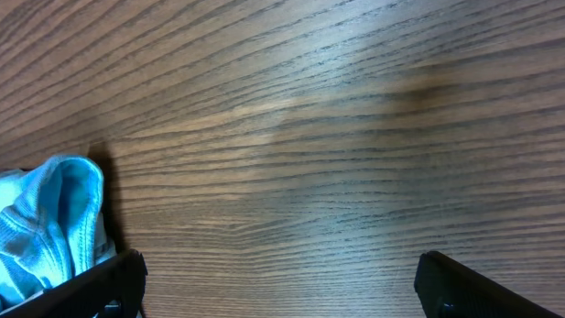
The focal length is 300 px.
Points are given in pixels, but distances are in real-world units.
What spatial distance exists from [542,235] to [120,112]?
0.249 m

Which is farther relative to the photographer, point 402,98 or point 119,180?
point 119,180

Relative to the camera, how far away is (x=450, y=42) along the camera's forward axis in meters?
0.131

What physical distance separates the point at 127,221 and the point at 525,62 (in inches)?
10.16

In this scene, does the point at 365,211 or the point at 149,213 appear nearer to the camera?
the point at 365,211

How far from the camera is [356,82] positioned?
0.147 meters

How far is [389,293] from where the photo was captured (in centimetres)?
18.1

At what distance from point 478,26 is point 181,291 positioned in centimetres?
25.4

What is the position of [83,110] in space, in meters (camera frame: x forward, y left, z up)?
(0.202, 0.137, 0.033)

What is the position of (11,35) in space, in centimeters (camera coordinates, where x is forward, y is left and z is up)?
(19.9, 18.5, 8.4)

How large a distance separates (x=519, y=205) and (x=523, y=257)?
0.098ft

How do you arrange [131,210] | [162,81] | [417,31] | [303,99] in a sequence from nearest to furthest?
1. [417,31]
2. [303,99]
3. [162,81]
4. [131,210]

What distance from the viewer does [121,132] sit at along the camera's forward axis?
0.199 m

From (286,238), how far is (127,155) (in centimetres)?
12.3

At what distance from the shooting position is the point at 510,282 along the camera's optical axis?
0.158 metres

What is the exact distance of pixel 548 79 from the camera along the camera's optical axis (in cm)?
12.5

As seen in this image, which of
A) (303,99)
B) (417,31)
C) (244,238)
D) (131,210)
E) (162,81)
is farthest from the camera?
(131,210)

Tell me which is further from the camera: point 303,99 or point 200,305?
point 200,305

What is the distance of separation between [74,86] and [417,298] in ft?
0.846

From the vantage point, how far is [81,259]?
7.63 inches

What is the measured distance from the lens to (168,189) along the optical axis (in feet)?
0.667

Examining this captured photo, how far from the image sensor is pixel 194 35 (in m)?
0.163

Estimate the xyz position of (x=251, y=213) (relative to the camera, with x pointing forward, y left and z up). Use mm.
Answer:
(190, 20, -35)
